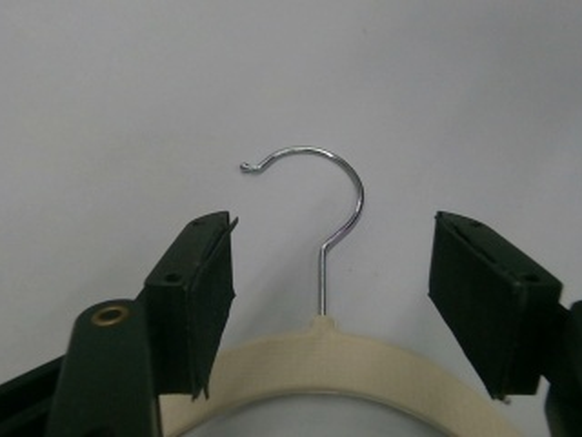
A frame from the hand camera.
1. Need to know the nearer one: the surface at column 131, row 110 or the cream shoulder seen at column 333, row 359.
The cream shoulder seen at column 333, row 359 is closer.
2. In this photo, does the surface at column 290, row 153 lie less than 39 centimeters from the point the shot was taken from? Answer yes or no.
yes
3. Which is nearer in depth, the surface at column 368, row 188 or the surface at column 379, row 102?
The surface at column 368, row 188 is nearer the lens.
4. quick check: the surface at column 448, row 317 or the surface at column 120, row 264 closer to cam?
Pretty sure it's the surface at column 448, row 317.
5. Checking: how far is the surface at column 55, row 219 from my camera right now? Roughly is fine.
Maybe 15 centimeters.
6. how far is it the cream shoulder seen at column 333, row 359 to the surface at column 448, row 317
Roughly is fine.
It comes to 5 centimeters.
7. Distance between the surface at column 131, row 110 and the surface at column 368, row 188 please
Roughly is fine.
It's about 11 centimeters.
